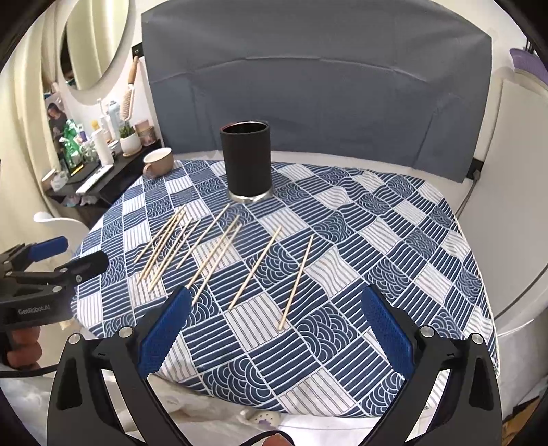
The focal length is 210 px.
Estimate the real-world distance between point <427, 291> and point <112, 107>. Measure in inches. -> Approx. 44.6in.
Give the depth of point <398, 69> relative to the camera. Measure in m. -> Approx. 0.382m.
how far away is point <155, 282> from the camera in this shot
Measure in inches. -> Approx. 12.9in.
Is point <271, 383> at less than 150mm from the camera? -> No.
